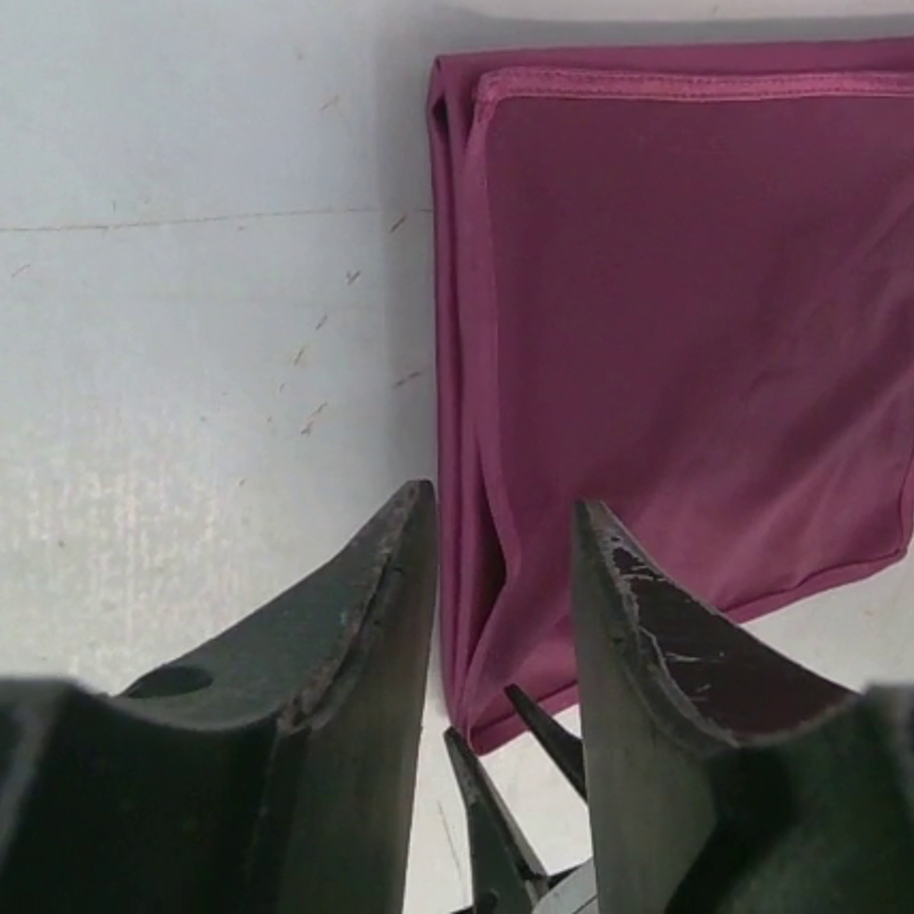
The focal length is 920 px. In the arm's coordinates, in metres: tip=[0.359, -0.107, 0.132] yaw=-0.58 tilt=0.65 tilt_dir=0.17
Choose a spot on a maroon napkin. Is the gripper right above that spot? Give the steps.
Maroon napkin: pixel (714, 203)
Going straight down, the gripper lands at: (280, 295)
Gap right in the picture ≈ 0.141 m
Gap up in the picture ≈ 0.009 m
Picture right, in the arm's axes = (cos(yaw), sin(yaw)) = (cos(-0.58), sin(-0.58)) = (0.836, -0.548)
Picture up, in the arm's axes = (-sin(yaw), cos(yaw)) = (0.548, 0.836)
Move = gap right × picture right + gap up × picture up = 0.141 × (0.836, -0.548) + 0.009 × (0.548, 0.836) = (0.123, -0.070) m
Target = tip + move = (0.359, -0.107) + (0.123, -0.070) = (0.482, -0.177) m
Length of the move = √(0.123² + (-0.070)²) = 0.142 m
Lined up (within 0.02 m)? 0.142 ≥ 0.02, so no
